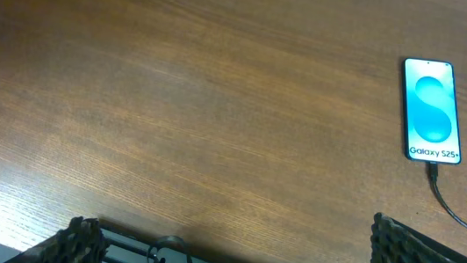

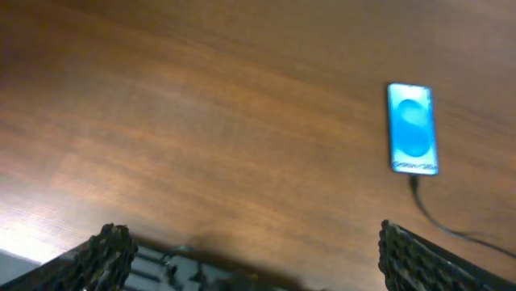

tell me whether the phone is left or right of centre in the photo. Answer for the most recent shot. right
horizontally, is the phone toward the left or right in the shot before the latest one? right
